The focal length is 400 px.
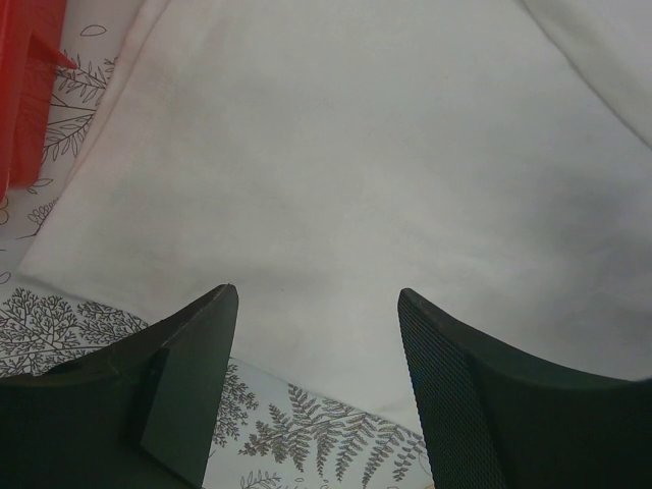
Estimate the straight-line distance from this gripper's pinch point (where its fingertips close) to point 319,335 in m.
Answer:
0.084

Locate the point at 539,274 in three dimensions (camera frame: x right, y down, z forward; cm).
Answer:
(14.0, 1.7, 25.1)

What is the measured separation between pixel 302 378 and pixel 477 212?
142 millimetres

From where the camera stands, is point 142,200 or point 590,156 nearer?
point 142,200

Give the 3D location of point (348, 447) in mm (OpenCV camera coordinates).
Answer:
(19, 120, 239)

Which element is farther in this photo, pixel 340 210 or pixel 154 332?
pixel 340 210

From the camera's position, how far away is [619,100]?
0.820ft

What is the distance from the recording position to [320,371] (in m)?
0.229

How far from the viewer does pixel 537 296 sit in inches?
9.95

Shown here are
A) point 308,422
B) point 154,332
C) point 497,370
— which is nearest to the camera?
point 497,370

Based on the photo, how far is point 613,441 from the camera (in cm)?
4.5

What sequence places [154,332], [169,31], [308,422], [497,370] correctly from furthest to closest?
[308,422] > [169,31] > [154,332] > [497,370]

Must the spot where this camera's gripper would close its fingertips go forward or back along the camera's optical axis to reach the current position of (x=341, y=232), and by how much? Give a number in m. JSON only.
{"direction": "forward", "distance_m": 0.074}

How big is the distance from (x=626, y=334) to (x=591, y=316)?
0.109 ft

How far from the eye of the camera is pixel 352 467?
0.241 m

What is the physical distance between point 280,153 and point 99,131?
89mm

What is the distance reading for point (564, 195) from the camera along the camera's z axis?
24.9 cm

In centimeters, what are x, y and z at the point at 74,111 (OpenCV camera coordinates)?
(-11.6, -6.5, 18.9)

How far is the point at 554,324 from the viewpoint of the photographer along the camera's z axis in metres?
0.258

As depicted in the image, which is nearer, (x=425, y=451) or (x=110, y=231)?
(x=110, y=231)

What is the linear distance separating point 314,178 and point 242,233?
0.048 m

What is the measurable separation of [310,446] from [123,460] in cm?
18.6

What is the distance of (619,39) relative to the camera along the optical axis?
0.246 m

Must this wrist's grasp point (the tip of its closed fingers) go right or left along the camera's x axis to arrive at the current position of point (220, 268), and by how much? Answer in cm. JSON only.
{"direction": "left", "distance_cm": 5.0}

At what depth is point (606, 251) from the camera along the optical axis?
26.0cm

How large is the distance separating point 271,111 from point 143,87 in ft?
0.208

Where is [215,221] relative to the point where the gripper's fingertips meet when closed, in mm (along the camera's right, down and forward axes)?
(-52, -32, 59)
